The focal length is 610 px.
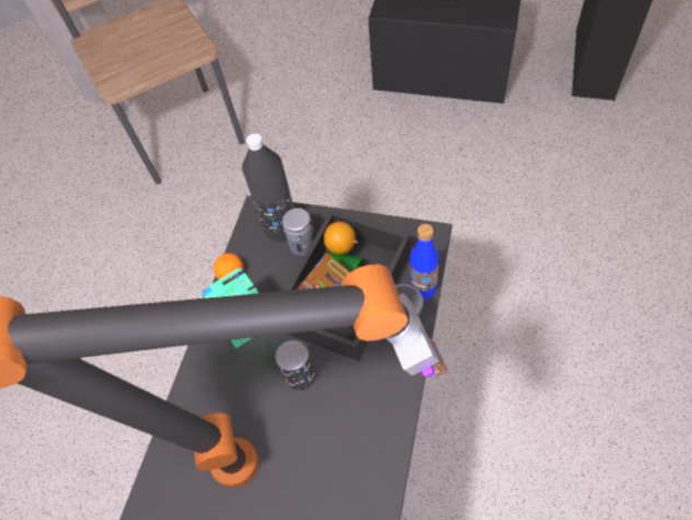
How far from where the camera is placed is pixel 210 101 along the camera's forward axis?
8.979ft

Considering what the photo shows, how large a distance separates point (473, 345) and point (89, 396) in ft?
4.762

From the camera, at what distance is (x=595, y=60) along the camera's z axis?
7.829 ft

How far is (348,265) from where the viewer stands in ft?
4.461

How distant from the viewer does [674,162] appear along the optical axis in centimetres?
232.9

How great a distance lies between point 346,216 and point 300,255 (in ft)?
0.479

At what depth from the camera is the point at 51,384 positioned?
27.88 inches

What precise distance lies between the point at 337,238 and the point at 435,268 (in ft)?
0.754

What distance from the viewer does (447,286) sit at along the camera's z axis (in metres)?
2.128

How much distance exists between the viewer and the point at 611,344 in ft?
6.418

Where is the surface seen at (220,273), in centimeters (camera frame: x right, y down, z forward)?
(-28.6, 3.1, 139.8)

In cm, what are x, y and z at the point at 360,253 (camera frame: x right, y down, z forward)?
(3.5, -1.6, 145.2)

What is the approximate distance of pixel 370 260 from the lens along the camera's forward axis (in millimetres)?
1439

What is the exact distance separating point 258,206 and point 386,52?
4.498ft

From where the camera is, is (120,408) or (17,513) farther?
(17,513)

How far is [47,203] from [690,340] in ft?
8.047

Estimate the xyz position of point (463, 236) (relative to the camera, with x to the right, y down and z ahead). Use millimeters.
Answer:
(435, -86, 2234)

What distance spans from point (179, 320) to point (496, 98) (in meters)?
2.163

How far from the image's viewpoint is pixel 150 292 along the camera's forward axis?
2230 millimetres
